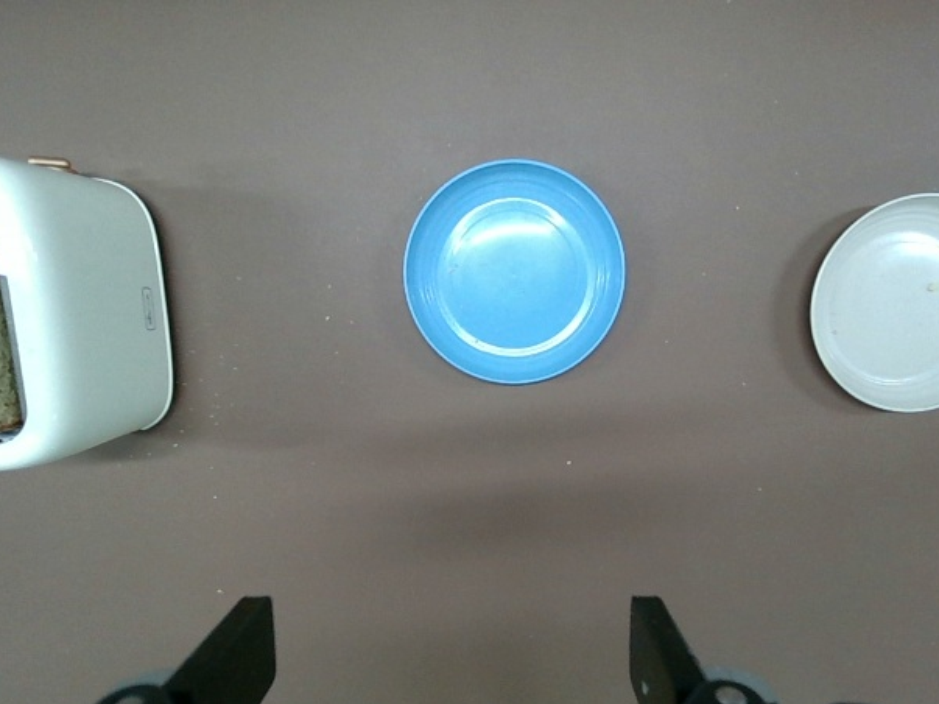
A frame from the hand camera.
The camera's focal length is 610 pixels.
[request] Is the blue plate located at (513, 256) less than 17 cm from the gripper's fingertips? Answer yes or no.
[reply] no
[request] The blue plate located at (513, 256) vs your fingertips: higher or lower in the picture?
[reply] higher
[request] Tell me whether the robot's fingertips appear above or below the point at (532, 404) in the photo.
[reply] below
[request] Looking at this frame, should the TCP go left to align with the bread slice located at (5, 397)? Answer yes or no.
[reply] yes
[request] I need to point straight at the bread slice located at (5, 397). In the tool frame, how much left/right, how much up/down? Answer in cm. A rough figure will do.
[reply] 33 to the left, then 3 up
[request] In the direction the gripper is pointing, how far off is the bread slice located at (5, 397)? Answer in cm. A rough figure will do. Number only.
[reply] 26
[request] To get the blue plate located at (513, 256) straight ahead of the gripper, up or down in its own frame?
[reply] up
